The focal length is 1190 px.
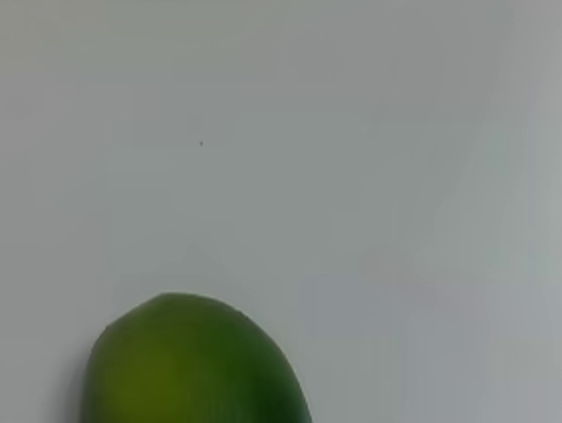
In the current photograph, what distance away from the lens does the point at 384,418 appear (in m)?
0.37

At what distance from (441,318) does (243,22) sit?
15.4 cm

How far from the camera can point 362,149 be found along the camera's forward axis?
43.3cm

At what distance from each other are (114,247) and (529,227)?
0.14m

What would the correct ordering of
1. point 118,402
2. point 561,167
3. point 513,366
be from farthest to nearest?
point 561,167 > point 513,366 > point 118,402

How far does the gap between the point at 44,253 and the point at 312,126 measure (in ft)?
0.35

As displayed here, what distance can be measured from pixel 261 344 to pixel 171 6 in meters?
0.18

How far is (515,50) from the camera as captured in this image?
458mm

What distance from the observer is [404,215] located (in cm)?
41.5

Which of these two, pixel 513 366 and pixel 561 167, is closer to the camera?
pixel 513 366

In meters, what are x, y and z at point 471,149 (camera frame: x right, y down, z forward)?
(0.069, -0.022, 0.430)

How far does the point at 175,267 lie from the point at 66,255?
37mm

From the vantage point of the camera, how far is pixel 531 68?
45.2 cm

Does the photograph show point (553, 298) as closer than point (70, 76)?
Yes

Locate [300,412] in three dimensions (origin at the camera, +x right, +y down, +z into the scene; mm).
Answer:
(6, 57, 342)

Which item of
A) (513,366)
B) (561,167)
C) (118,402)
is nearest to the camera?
(118,402)

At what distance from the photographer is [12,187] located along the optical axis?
1.408ft

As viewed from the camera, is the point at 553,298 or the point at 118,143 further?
the point at 118,143

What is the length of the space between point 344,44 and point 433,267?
0.11 metres

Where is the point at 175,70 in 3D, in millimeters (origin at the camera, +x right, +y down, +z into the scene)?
(-40, -54, 460)

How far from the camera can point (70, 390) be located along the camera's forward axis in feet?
1.25

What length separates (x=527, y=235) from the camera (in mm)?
407

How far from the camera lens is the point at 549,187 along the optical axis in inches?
16.46
